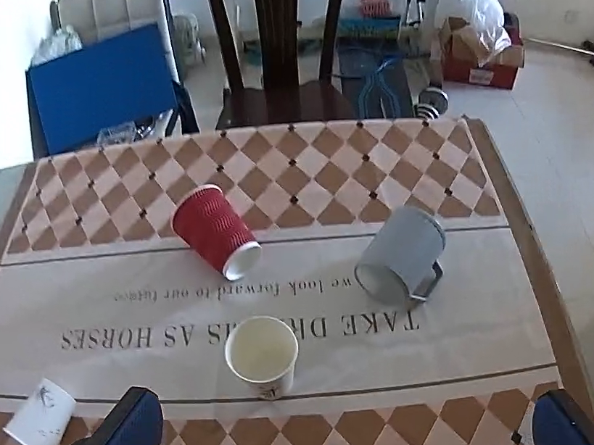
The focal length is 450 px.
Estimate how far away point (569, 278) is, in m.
1.47
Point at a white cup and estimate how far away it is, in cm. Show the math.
Pixel: (263, 356)
Opposite edges: (228, 335), (294, 368)
Span in pixels = sqrt((294 - 228)**2 + (368 - 335)**2) = 74 px
True span ~ 7.9 cm
Depth = focal length * true span / span in pixels = 450 * 7.9 / 74 = 48.0 cm
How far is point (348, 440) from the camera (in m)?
0.48
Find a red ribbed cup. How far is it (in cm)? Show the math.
Pixel: (216, 230)
Opposite edges: (184, 199), (254, 263)
Span in pixels = sqrt((254 - 184)**2 + (263 - 199)**2) = 95 px
True span ~ 12.8 cm
Depth = focal length * true span / span in pixels = 450 * 12.8 / 95 = 60.6 cm
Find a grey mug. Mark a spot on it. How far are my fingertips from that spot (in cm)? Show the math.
Where the fingertips would meet: pixel (349, 386), depth ~ 12.9 cm
Grey mug: pixel (401, 254), depth ~ 53.3 cm
Forward = object depth - fingertip depth = 53.3 - 12.9 = 40.4 cm
Right of the fingertips ~ 6.5 cm
Down from the fingertips ~ -4.7 cm
Straight-line distance = sqrt(forward**2 + right**2 + down**2) = sqrt(40.4**2 + 6.5**2 + (-4.7)**2) = 41.2 cm
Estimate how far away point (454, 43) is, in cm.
201.8
